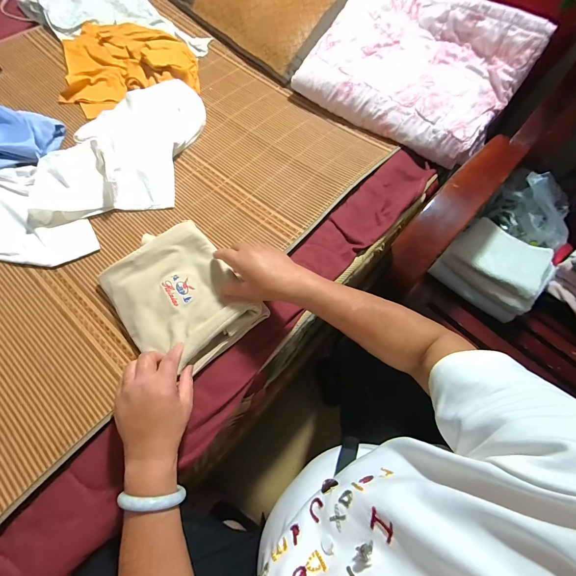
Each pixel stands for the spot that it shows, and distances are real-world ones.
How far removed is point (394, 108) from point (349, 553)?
76.4 centimetres

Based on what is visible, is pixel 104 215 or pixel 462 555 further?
pixel 104 215

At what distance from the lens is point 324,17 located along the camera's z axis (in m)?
0.776

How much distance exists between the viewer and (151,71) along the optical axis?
0.779 m

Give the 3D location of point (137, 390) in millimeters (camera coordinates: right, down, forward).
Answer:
(-186, 127, 375)

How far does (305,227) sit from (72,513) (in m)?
0.549

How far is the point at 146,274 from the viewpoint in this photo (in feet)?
1.650

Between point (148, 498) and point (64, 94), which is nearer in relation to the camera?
point (148, 498)

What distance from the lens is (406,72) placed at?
679 mm

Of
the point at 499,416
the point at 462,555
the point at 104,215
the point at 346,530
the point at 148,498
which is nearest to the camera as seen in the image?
the point at 462,555

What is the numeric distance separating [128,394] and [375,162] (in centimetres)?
62.7

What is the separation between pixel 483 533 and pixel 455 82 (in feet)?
2.650

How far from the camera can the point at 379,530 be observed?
260 millimetres

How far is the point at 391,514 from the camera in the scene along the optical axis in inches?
9.94

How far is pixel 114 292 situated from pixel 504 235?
0.797 m

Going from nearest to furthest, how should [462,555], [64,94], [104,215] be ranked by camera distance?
[462,555], [104,215], [64,94]

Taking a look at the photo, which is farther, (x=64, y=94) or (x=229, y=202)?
(x=64, y=94)

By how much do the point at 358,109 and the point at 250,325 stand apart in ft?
1.842

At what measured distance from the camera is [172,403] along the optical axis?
0.378 m

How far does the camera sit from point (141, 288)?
494 mm

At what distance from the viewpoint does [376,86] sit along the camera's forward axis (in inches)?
26.65

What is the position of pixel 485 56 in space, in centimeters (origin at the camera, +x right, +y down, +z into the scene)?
(43.8, -51.1, 66.9)

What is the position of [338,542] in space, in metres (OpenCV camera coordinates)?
(0.047, 0.237, 0.282)
